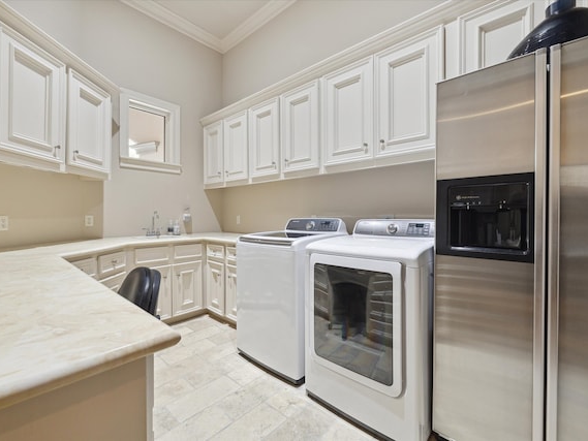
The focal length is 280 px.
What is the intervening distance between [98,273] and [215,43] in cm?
331

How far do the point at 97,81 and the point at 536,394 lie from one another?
11.8 feet

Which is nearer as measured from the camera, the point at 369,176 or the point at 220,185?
the point at 369,176

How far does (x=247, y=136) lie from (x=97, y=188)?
1.61 meters

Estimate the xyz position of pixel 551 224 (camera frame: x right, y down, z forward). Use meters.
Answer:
(1.01, 0.02, 1.08)

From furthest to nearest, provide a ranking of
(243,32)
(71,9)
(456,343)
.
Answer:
(243,32), (71,9), (456,343)

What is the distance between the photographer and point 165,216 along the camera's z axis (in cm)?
350

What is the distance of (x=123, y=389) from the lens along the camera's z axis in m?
0.63

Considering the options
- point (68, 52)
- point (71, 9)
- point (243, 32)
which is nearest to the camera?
point (68, 52)

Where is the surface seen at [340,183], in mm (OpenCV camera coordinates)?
(442, -351, 2661)

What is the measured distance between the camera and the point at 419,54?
1.81 meters

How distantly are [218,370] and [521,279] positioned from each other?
202 centimetres

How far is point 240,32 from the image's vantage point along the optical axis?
3.67m

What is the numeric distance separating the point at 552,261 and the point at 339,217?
1693 mm

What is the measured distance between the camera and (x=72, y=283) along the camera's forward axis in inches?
43.9

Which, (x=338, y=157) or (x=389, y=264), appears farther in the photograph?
(x=338, y=157)

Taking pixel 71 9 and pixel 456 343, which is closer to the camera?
pixel 456 343

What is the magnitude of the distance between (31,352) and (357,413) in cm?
157

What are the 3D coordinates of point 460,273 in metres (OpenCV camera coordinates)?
(0.78, 0.24, 1.30)

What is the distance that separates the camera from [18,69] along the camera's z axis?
181 cm

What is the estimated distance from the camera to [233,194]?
154 inches

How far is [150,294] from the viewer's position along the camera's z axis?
44.4 inches

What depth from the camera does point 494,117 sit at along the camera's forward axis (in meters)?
1.21
